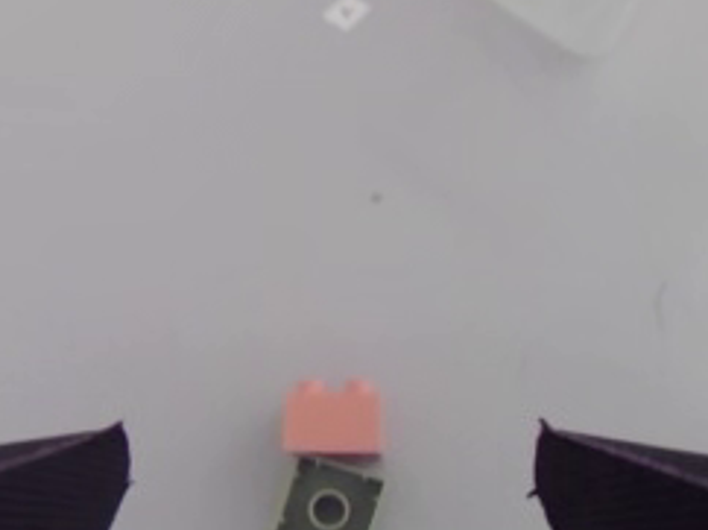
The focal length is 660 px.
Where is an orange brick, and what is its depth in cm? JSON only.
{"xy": [337, 411], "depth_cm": 20.6}
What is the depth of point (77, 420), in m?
0.243
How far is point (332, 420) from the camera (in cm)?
20.5
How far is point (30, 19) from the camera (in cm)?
31.7
